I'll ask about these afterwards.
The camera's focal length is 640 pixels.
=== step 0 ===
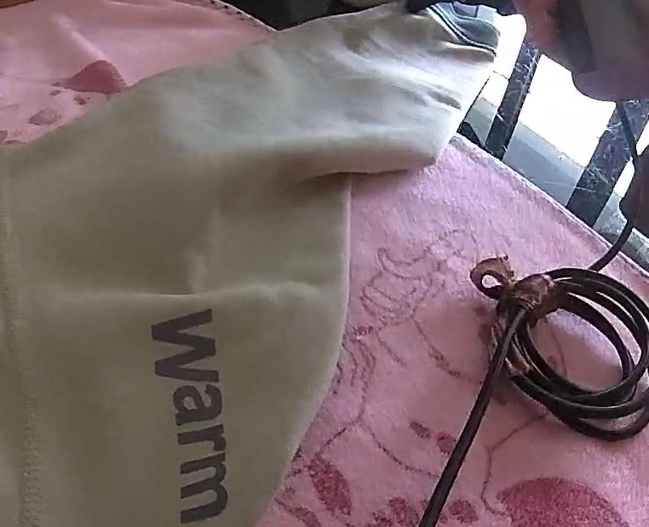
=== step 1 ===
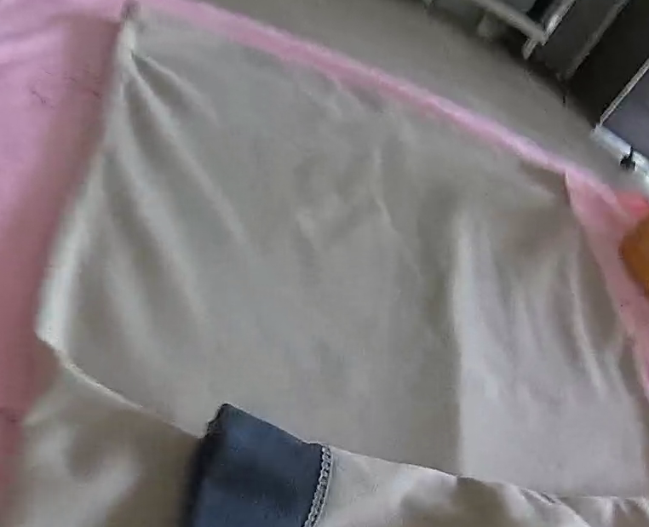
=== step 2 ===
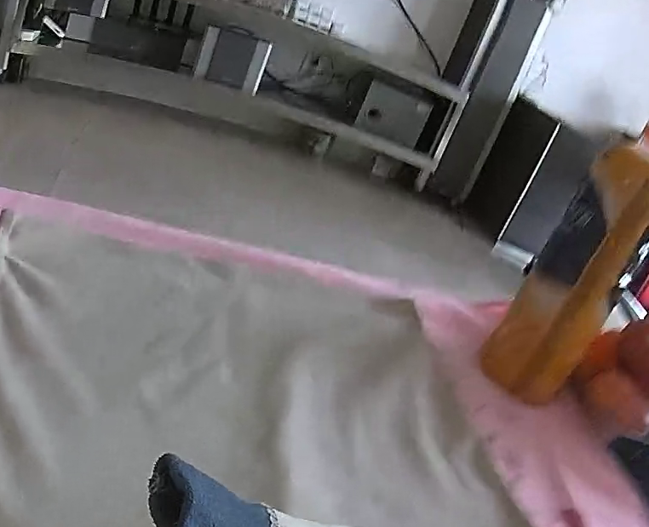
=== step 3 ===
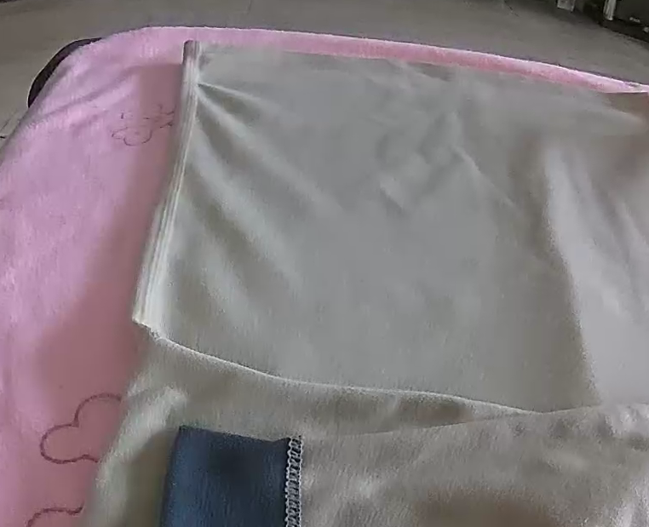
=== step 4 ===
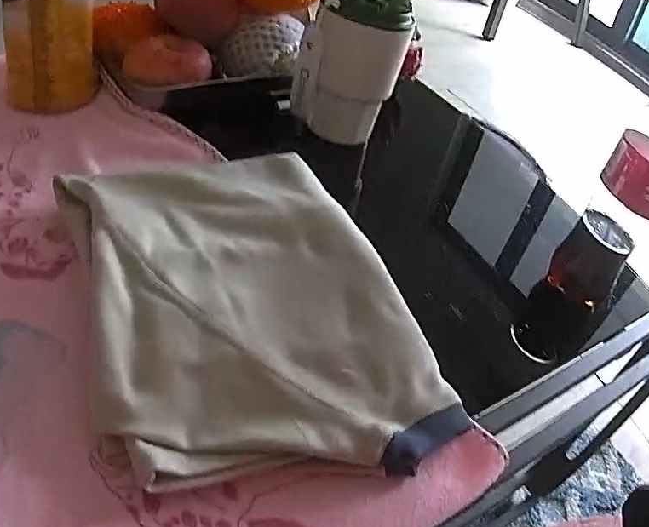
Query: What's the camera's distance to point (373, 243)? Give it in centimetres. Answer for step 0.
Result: 25.8 centimetres
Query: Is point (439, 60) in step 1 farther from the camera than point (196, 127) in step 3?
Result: yes
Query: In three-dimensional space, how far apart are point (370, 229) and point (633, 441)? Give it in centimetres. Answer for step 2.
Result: 153.1 centimetres
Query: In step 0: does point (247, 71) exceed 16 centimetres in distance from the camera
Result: yes
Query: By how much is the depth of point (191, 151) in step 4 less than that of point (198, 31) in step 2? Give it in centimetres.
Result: 166.7 centimetres
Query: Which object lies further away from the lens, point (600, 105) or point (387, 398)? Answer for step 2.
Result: point (600, 105)
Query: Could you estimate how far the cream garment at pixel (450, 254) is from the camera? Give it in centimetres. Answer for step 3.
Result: 32.0 centimetres
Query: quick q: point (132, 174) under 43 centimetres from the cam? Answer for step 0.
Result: yes
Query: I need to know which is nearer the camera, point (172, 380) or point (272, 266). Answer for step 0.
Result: point (172, 380)
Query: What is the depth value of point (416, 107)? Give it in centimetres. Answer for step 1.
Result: 53.7 centimetres
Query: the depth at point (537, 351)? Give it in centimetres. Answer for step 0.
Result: 22.0 centimetres
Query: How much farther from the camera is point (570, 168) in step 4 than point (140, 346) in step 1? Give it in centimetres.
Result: 133.9 centimetres
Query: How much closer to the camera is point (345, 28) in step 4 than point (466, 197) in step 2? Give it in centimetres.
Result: 210.3 centimetres
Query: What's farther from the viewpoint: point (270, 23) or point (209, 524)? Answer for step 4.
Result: point (270, 23)
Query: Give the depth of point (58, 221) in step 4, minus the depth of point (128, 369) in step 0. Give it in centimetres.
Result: 26.8 centimetres
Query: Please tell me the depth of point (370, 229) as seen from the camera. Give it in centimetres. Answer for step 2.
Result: 207.8 centimetres
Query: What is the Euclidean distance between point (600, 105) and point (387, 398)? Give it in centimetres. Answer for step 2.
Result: 265.3 centimetres
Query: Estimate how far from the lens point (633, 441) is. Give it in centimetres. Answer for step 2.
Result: 58.2 centimetres
